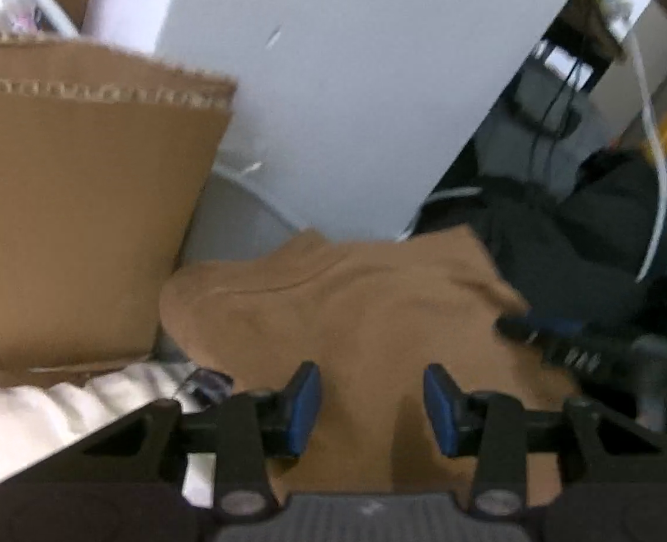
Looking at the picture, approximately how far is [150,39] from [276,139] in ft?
0.293

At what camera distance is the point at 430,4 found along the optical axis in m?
0.187

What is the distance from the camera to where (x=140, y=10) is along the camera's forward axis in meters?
0.169

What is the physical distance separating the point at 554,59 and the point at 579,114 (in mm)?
93

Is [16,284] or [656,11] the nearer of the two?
[16,284]

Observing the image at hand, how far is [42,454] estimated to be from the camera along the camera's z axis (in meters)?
0.194

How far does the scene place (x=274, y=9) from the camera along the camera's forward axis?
0.541 ft

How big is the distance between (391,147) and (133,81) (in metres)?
0.163

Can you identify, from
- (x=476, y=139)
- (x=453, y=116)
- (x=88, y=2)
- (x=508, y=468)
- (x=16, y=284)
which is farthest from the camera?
(x=476, y=139)

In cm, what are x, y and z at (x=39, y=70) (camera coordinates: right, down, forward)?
(-12.2, -8.0, 13.2)

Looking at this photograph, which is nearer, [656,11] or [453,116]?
[453,116]

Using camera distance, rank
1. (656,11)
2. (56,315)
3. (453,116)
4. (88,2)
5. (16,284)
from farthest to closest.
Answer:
(656,11), (88,2), (453,116), (56,315), (16,284)

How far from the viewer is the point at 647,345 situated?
190 millimetres

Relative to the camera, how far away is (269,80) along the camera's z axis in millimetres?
194

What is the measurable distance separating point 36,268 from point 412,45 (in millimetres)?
220

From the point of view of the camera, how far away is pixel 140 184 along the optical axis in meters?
0.167

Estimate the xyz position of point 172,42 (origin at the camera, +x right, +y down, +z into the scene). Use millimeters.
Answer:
(-71, -96, 158)

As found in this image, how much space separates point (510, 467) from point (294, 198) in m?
0.219

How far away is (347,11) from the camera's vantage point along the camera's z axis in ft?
0.581

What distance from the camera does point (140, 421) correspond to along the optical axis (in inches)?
3.34

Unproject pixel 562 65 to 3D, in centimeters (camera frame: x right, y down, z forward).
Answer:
(33.6, -31.0, 52.9)

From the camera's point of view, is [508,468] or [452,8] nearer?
[508,468]

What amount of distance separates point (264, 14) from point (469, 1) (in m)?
0.111
